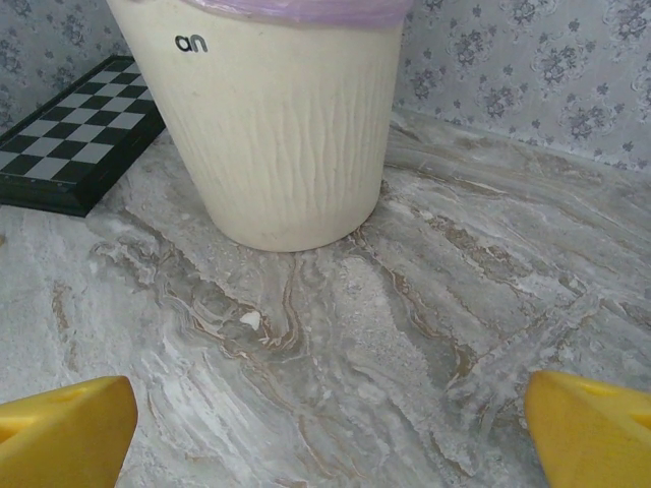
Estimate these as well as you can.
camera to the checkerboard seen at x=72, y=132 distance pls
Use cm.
Its depth is about 55.4cm.
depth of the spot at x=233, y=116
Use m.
The depth is 0.305m.
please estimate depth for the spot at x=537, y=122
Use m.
Roughly 0.557m from the viewpoint.
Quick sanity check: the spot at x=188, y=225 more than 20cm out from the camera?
yes
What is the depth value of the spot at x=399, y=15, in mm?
Its depth is about 289mm.
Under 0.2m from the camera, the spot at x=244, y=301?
no
